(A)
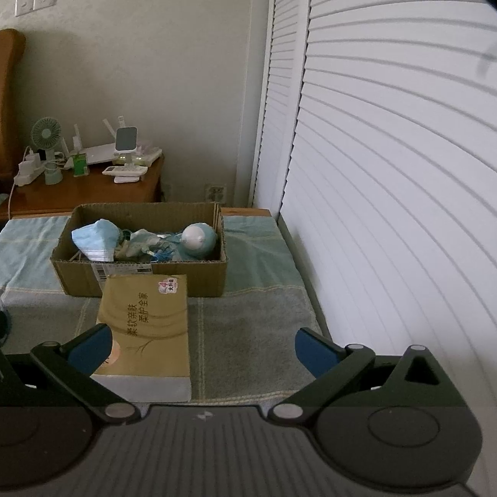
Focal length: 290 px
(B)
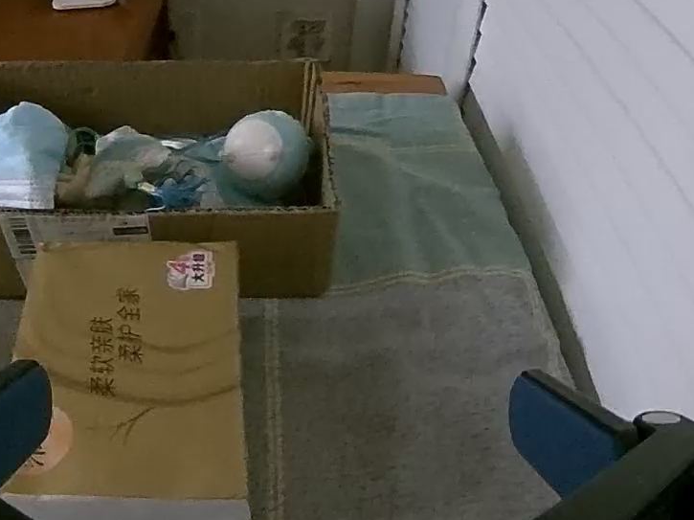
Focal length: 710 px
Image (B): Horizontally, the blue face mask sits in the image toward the left.
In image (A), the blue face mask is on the left.
